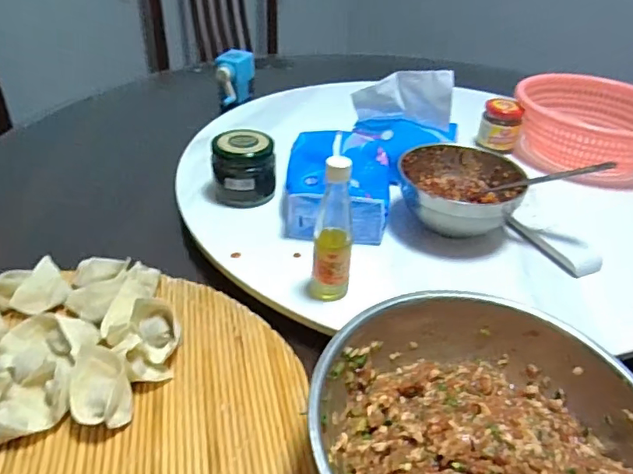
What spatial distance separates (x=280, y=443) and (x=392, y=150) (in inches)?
14.63

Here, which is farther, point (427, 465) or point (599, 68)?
point (599, 68)

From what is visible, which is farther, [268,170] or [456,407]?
[268,170]

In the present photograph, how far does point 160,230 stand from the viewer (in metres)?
0.816

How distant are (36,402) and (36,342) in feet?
0.176

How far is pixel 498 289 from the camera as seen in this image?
55.2 centimetres

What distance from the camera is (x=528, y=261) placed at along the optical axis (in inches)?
21.72

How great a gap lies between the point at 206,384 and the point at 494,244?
0.342 m

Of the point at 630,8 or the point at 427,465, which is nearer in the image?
the point at 427,465

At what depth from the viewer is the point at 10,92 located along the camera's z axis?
1.389m

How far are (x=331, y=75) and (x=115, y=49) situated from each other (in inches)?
28.21

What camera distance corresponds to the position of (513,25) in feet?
5.407

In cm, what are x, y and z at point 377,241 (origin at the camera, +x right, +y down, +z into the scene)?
(6.4, 0.5, 54.4)

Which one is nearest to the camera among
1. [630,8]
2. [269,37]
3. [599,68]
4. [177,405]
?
[177,405]

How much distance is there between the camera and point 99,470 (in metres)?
0.352

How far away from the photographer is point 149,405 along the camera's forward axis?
392mm

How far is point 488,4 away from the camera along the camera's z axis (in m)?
1.658

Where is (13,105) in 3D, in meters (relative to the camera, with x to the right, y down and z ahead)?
(-0.812, -0.354, 1.402)

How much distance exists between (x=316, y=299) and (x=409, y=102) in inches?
11.36

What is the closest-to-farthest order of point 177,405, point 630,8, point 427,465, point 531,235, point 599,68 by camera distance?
point 427,465, point 177,405, point 531,235, point 630,8, point 599,68

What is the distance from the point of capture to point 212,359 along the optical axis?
433 mm

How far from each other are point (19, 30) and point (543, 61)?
153.9cm

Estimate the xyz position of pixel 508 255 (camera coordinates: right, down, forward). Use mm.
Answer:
(210, 20, 560)
